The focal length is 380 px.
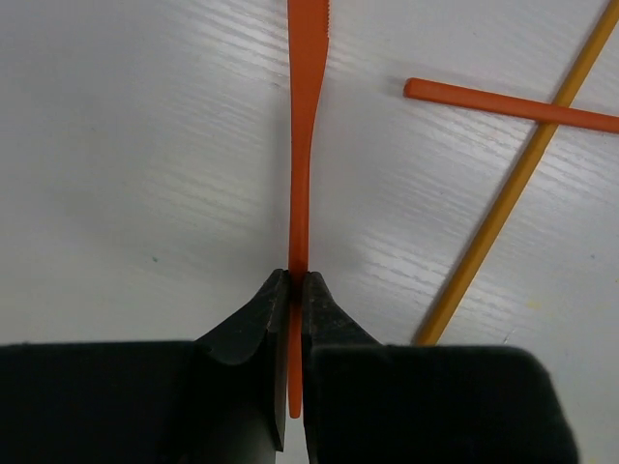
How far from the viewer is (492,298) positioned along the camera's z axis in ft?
0.576

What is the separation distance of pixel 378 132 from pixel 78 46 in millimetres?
119

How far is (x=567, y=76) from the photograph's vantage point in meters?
0.145

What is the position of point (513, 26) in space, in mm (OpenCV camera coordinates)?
(75, -79, 140)

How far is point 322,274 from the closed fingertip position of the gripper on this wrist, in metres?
0.024

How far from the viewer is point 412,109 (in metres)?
0.149

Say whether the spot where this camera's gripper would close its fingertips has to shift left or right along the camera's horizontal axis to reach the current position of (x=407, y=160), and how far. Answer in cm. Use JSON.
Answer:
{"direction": "right", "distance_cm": 4.5}

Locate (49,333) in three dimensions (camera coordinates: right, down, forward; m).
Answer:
(-0.125, 0.046, 0.179)

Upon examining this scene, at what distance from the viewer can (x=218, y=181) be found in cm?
15.7

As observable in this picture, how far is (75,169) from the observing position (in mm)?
155

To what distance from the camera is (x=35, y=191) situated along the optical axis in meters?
0.158

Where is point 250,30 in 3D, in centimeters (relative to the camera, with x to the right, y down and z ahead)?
(-2.3, -7.7, 14.0)

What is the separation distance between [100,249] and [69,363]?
0.497 ft

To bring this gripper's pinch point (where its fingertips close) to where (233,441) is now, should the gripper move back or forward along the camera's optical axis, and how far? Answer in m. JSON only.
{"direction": "back", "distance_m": 0.090}

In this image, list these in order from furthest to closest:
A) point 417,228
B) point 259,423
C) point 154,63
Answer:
point 417,228, point 154,63, point 259,423

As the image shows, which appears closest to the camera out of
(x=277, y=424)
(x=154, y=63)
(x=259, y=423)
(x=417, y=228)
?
(x=259, y=423)

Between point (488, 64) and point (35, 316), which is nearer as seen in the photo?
point (488, 64)

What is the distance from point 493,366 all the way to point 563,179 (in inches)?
6.25

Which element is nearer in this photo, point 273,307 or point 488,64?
point 273,307

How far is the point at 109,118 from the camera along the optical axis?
14.9 cm

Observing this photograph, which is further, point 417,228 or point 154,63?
point 417,228

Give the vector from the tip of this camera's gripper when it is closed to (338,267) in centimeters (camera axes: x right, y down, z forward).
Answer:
(1.8, -0.3, 2.0)

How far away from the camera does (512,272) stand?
6.74 inches

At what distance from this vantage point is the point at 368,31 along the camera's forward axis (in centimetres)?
14.0

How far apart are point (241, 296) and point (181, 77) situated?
0.095 m

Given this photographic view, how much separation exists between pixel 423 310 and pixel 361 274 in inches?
1.40

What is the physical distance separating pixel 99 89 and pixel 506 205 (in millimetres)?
172
